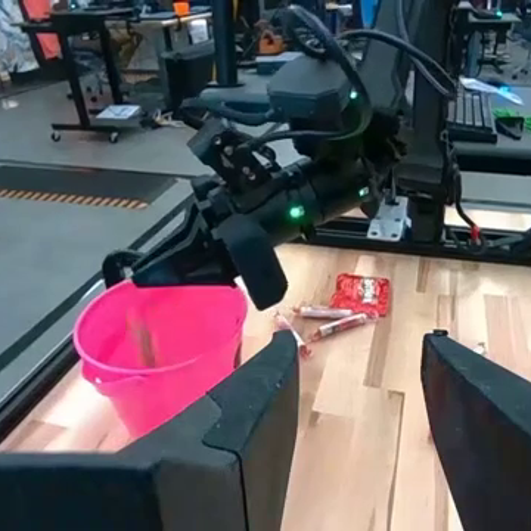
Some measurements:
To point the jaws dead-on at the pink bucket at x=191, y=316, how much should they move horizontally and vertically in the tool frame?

Left: 14.2 centimetres; down: 15.7 centimetres

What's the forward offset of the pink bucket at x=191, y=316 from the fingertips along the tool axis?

Approx. 34.8 centimetres

